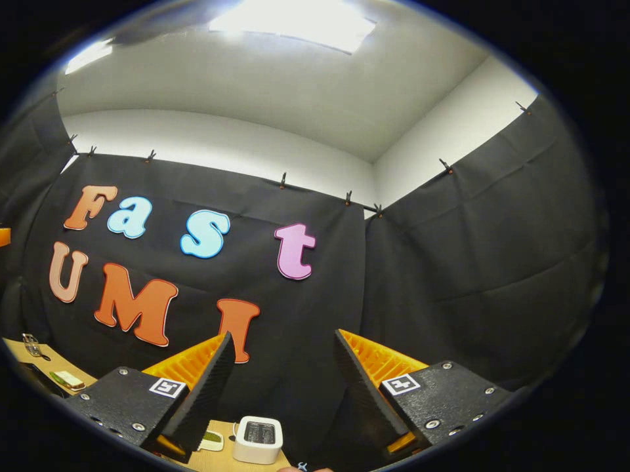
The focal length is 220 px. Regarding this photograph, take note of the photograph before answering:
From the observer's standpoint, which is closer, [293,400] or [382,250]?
[293,400]

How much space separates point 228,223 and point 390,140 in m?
2.037

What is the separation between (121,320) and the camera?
470mm

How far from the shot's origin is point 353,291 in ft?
2.882

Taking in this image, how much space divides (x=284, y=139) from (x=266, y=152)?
0.343 metres

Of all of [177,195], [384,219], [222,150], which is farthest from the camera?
[222,150]

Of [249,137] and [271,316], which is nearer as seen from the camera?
[271,316]

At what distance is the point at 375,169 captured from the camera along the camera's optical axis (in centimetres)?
222.8

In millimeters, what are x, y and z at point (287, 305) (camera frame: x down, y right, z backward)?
(311, -100, -780)

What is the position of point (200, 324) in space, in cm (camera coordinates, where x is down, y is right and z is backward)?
(37.3, -40.9, -62.7)

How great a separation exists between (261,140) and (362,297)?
6.561ft

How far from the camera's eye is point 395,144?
1979mm

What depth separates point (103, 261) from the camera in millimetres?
519

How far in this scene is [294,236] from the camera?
0.918 m

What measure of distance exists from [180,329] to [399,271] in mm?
928

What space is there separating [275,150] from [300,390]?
2239 mm

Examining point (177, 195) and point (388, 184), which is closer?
point (177, 195)

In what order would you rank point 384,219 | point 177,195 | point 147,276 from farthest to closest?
point 384,219 > point 177,195 > point 147,276

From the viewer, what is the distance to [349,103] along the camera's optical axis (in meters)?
1.668

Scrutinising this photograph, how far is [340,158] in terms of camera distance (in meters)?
2.251

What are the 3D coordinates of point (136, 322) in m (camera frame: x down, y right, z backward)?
(0.371, -0.647, -0.507)

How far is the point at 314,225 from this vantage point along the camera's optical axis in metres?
0.986

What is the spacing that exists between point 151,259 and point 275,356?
646mm
